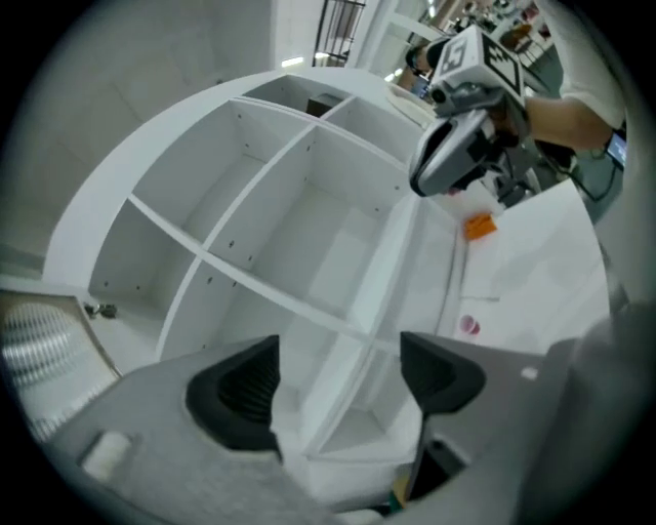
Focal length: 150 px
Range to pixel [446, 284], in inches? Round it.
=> Its depth is about 25 in.
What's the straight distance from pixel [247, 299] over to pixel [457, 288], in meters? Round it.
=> The distance is about 0.90 m.
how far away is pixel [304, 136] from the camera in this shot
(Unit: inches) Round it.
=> Its depth is about 13 in.
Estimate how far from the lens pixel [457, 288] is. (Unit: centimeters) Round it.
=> The camera is 63 cm from pixel [457, 288].
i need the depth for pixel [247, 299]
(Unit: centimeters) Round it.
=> I'd estimate 44 cm.
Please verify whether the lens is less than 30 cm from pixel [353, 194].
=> no
